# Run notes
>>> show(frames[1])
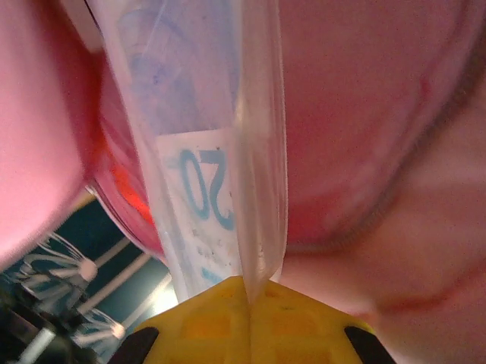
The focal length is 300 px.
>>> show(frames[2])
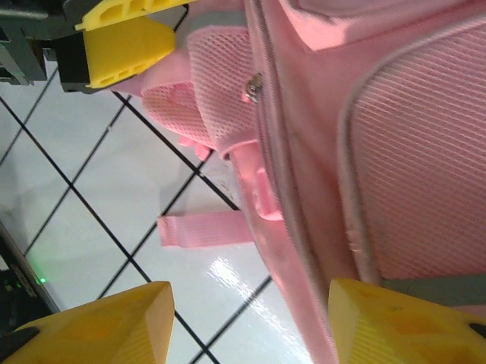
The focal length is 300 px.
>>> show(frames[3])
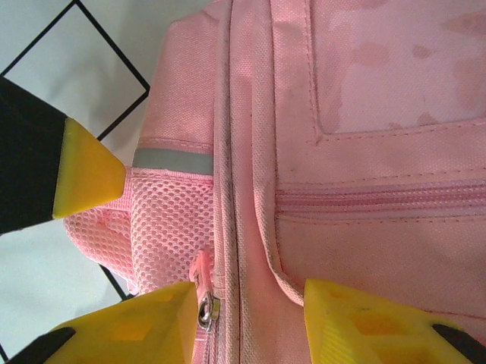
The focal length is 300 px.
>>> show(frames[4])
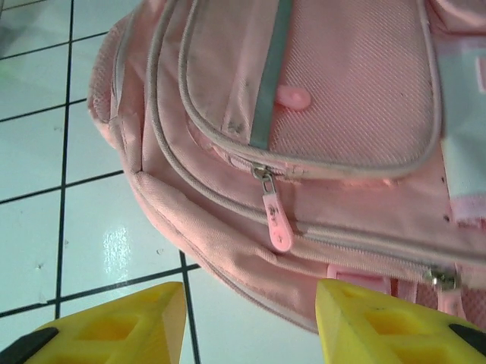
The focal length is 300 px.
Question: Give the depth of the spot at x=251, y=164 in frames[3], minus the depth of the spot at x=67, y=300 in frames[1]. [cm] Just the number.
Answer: -45

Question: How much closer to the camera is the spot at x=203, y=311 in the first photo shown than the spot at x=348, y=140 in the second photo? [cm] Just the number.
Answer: 5

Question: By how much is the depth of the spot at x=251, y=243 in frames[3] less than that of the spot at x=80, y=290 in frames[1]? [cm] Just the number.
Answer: 47

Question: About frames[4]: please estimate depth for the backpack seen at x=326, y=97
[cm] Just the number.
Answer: 17

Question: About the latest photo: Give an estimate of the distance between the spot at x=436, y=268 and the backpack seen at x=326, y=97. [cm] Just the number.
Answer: 10

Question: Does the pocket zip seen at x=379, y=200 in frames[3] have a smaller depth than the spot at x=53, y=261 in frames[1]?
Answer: Yep.

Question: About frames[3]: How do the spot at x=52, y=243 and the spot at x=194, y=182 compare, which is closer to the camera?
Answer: spot at x=194, y=182

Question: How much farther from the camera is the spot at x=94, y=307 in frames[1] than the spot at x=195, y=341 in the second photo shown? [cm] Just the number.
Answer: 37

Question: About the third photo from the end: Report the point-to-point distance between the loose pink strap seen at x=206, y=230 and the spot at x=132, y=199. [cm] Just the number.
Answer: 8

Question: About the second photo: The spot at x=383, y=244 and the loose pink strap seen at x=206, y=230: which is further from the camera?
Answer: loose pink strap seen at x=206, y=230

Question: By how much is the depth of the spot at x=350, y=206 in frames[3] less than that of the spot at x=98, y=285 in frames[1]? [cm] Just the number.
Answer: 49

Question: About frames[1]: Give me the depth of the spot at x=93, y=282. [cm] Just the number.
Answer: 61

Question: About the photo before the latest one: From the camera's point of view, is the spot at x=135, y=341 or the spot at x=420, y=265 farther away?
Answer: spot at x=420, y=265

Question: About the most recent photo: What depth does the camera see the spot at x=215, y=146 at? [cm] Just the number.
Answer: 16

